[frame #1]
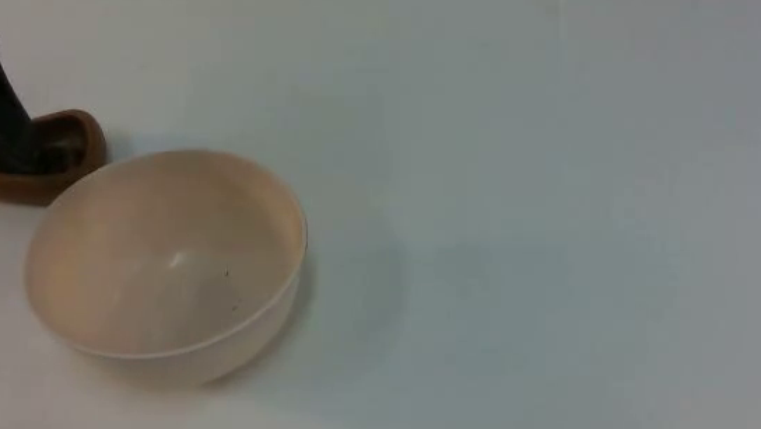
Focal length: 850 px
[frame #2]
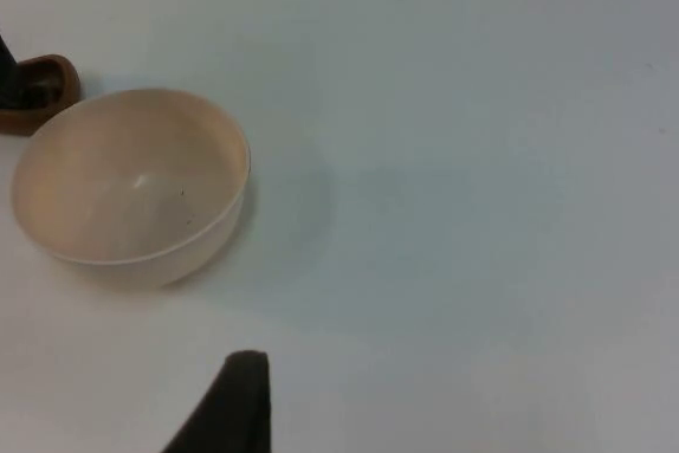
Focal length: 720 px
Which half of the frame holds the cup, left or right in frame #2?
left

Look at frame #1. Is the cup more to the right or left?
left

